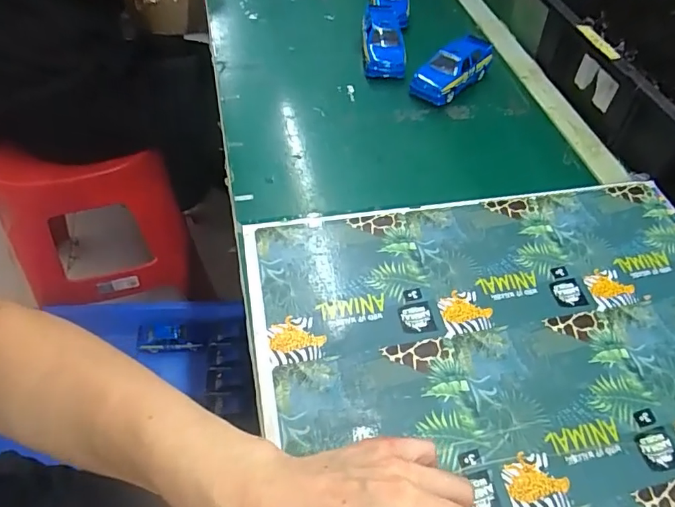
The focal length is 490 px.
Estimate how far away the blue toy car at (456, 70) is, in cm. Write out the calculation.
Edge pixels: (415, 97), (489, 42)
True size ≈ 11.7 cm
Apparent size = √((489 − 415)² + (97 − 42)²) = 92 px
Depth = focal length × true size ÷ apparent size = 490 × 11.7 ÷ 92 = 62.3 cm
